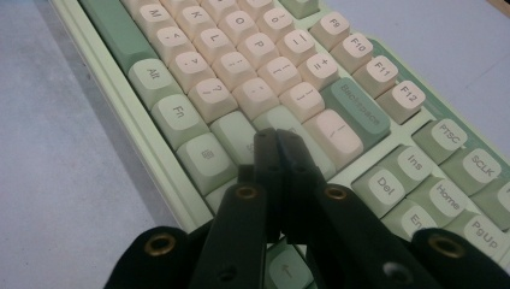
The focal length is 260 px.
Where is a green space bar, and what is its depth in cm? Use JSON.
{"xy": [120, 34], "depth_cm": 12.6}
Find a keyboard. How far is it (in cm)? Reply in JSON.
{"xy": [214, 70], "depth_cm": 13.0}
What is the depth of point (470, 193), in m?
0.120
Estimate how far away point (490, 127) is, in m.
0.194
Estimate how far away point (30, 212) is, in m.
0.108
